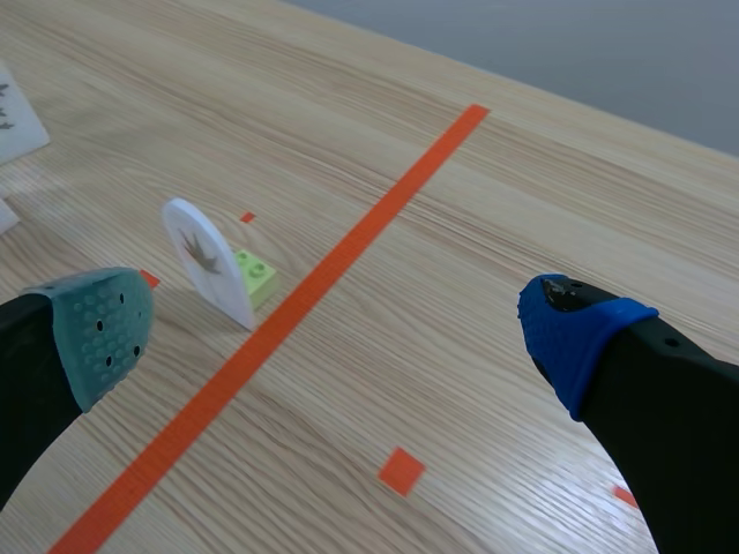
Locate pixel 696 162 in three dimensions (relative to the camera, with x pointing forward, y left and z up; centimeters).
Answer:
(39.3, -28.2, 10.0)

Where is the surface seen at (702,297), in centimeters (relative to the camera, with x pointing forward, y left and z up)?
(31.1, -22.7, -1.6)

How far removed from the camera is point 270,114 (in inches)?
16.66

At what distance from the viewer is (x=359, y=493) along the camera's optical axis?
0.236 m

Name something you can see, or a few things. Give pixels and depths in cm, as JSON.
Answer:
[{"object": "small green block", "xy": [255, 278], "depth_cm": 30.7}]

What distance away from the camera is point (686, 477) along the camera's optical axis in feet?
0.218

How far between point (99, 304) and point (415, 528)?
7.86 inches

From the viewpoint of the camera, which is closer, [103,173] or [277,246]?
[277,246]

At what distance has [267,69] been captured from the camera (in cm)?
46.7

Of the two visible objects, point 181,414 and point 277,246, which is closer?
point 181,414

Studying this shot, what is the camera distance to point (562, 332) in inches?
3.60

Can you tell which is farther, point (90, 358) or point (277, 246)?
point (277, 246)

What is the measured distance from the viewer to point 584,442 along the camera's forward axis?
0.832ft

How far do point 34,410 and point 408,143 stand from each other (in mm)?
364

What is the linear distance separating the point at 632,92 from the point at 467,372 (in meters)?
0.565

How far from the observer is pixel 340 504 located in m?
0.233

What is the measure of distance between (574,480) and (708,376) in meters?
0.213

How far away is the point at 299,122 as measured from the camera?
41.7cm
